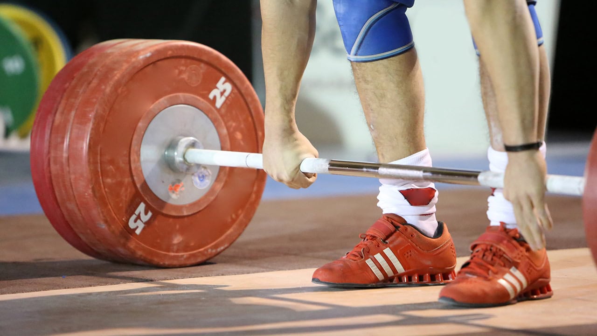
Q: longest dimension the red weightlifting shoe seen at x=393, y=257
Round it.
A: Roughly 0.3 m.
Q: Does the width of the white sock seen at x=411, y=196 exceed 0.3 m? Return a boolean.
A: False
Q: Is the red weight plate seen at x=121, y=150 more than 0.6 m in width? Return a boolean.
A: False
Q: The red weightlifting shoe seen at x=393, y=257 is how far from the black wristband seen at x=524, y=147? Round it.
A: Roughly 0.4 m.
